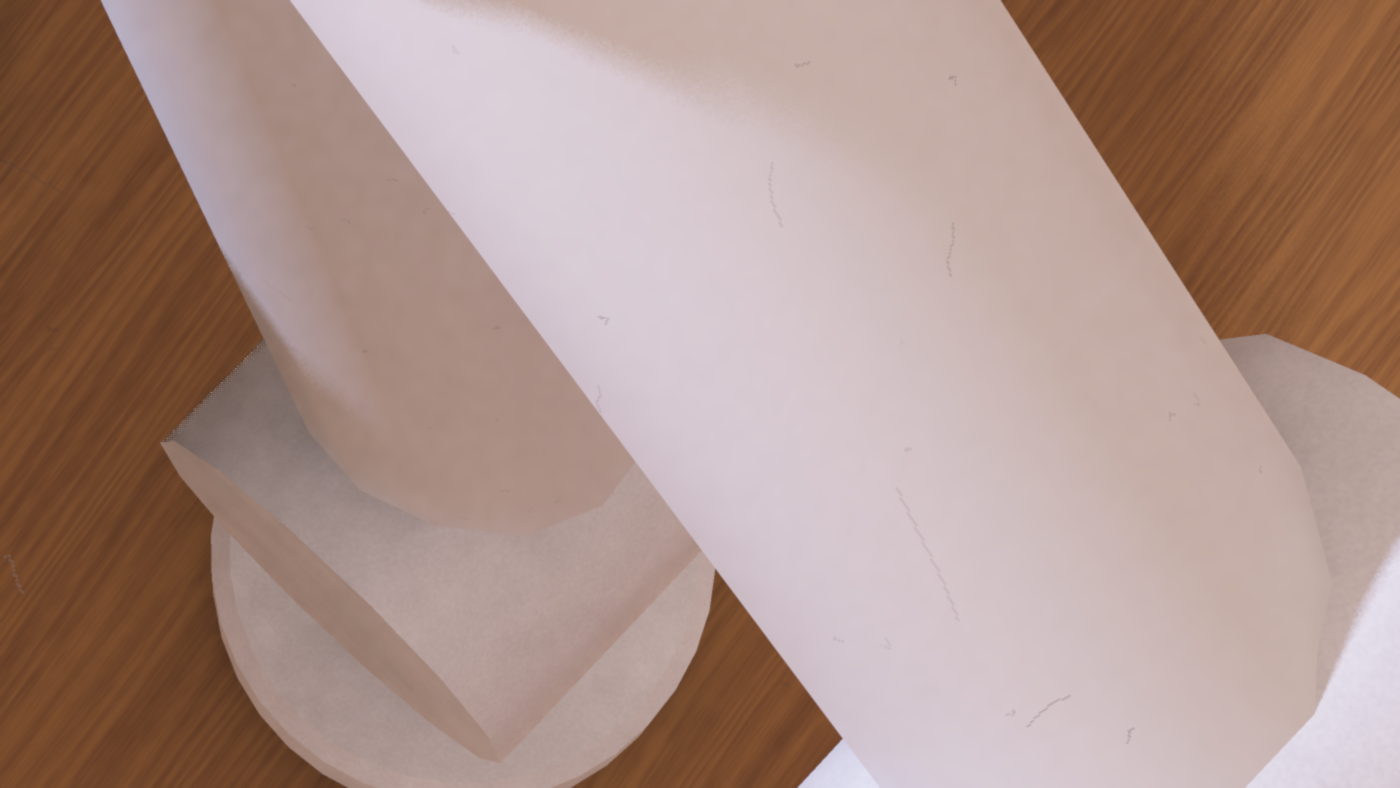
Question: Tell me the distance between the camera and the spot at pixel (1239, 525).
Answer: around 48.2 centimeters

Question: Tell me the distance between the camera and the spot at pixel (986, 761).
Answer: around 48.4 centimeters

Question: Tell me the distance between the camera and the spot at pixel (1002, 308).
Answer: around 45.6 centimeters

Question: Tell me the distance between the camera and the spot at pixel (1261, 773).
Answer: around 48.7 centimeters

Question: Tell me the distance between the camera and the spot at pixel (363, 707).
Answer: around 90.6 centimeters

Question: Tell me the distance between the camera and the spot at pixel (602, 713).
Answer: around 91.0 centimeters

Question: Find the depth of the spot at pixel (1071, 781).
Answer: around 48.2 centimeters

